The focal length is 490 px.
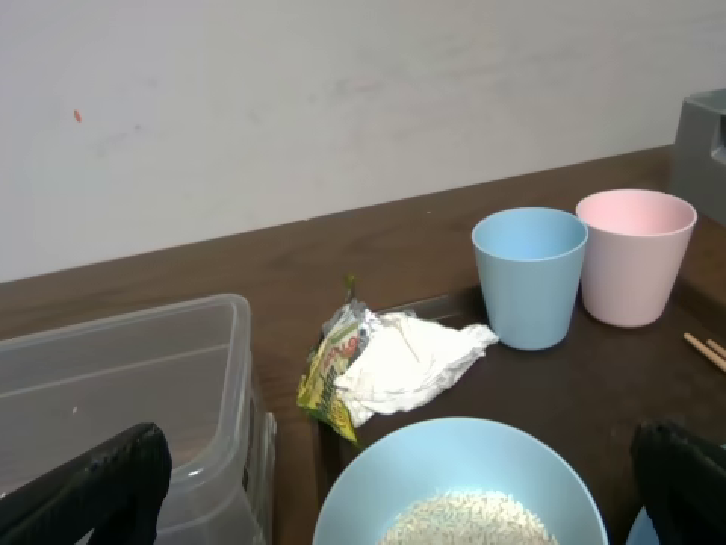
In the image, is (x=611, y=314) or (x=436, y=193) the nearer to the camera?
(x=611, y=314)

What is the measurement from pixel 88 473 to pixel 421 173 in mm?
570

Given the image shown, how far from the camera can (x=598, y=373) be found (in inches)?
12.43

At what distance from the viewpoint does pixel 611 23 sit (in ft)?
1.81

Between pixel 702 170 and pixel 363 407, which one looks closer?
pixel 363 407

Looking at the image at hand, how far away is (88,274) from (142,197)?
0.11 meters

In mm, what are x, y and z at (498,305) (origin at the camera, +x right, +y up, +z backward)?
(92, -22, -327)

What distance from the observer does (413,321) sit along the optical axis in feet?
1.12

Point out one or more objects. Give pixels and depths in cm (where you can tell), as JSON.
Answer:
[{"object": "clear tub", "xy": [82, 409]}, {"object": "crumpled wrapper", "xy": [328, 373], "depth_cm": 31.2}]

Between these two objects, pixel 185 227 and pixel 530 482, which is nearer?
pixel 530 482

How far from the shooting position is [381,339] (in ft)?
1.10

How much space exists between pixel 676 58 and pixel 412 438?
24.04 inches

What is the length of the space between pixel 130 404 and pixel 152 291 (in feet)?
0.75

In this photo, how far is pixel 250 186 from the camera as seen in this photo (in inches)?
23.39

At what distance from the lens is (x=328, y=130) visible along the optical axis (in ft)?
1.88

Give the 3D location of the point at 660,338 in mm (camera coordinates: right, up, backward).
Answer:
(211, -47, -332)

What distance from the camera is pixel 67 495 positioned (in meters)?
0.07

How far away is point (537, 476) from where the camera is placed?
0.728 ft
